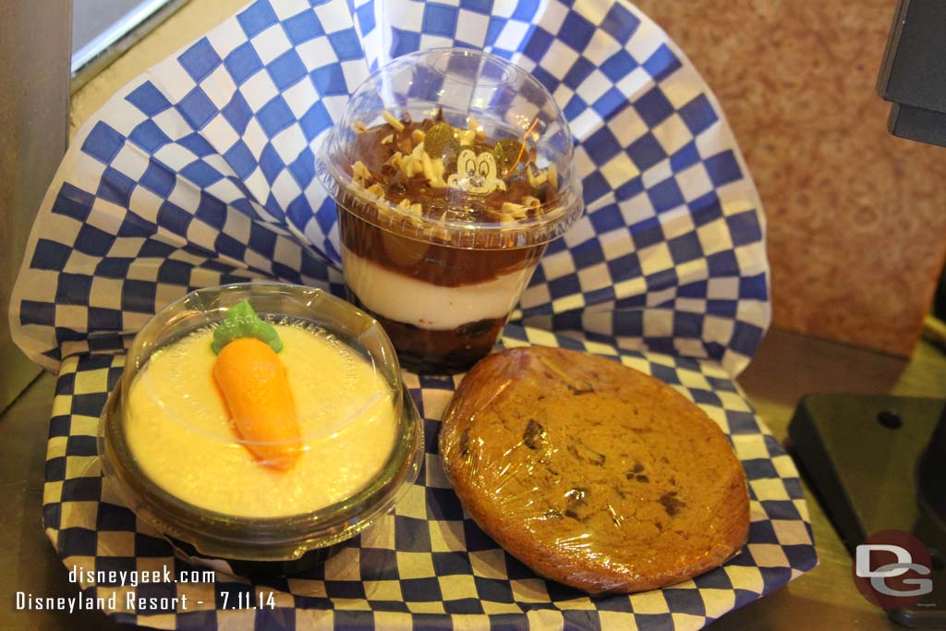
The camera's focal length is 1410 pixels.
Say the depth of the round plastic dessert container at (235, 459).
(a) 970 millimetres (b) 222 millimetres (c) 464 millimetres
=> c
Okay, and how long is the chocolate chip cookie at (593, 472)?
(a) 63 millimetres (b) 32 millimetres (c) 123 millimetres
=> c
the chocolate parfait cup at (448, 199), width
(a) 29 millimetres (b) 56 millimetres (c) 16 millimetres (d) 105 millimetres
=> d
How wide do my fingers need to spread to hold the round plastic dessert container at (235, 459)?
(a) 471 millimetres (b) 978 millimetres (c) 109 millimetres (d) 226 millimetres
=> c
